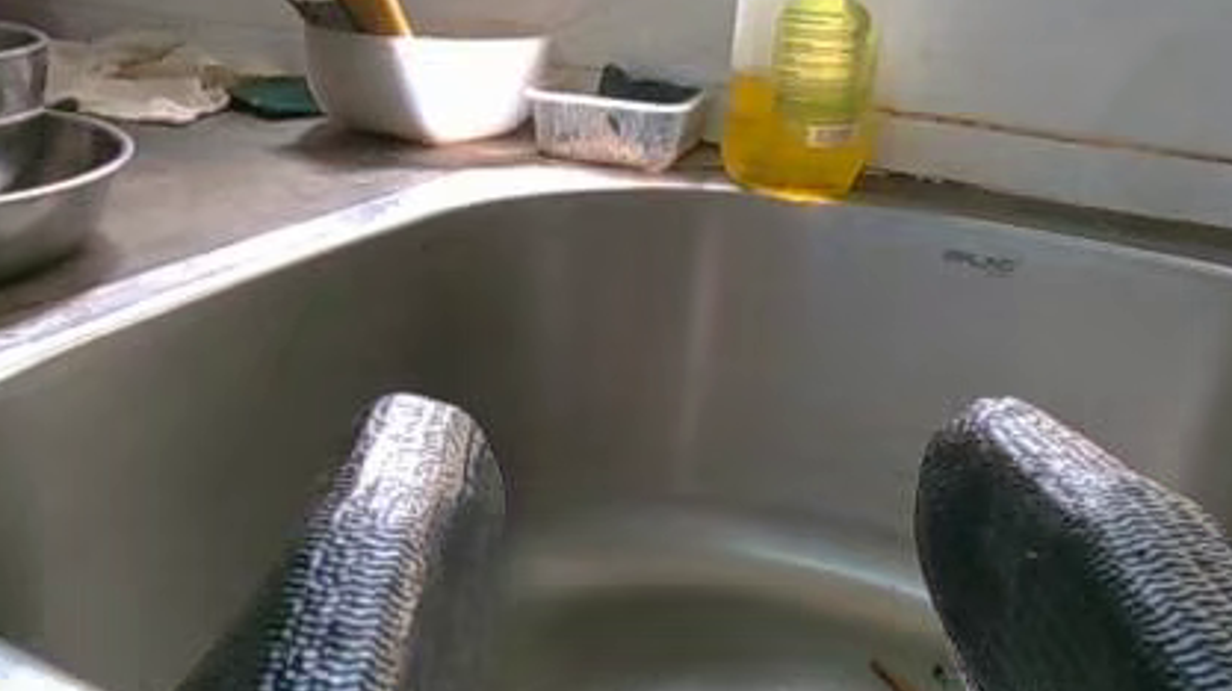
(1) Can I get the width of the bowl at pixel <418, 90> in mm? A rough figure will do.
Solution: Approximately 52mm
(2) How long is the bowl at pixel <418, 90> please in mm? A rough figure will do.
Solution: Approximately 106mm
